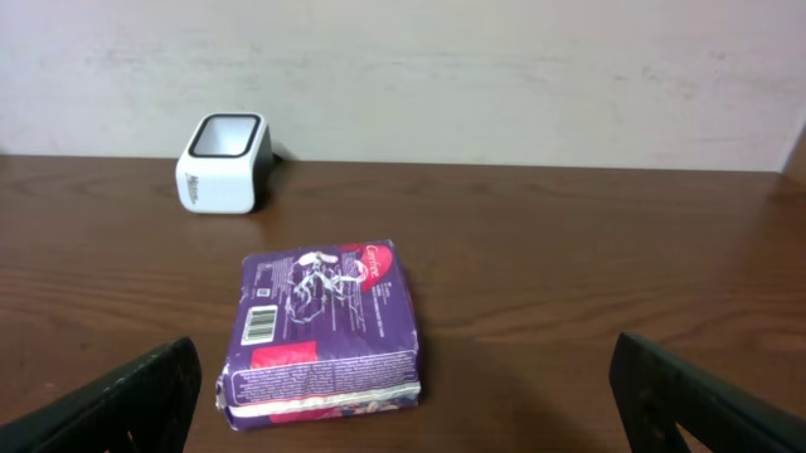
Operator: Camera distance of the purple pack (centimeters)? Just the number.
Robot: 22.1
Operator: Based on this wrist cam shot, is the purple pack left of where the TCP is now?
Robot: Yes
